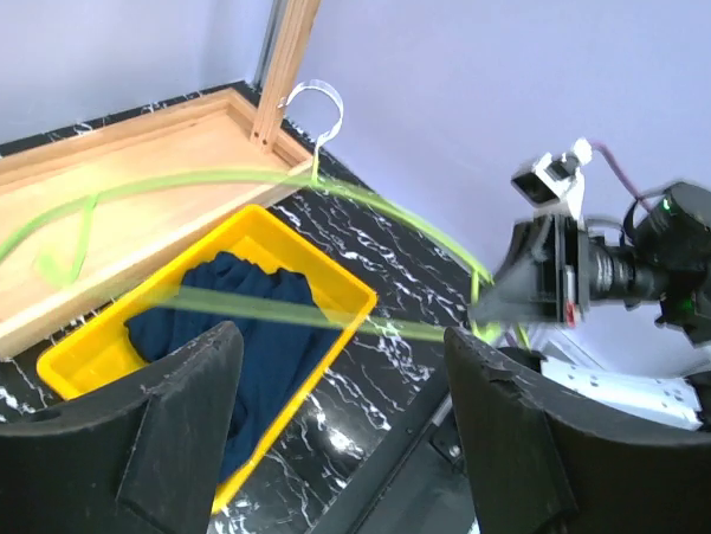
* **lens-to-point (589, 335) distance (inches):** 35.0
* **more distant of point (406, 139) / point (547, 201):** point (406, 139)
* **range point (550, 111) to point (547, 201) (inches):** 15.0
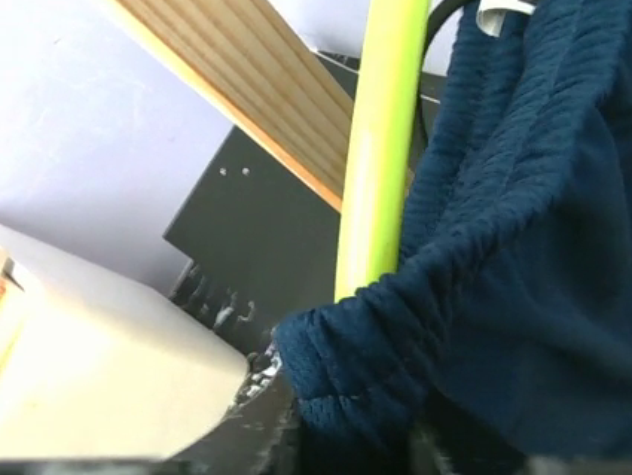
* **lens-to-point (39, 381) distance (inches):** 21.2
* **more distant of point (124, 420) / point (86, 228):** point (86, 228)
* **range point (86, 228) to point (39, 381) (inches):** 12.3
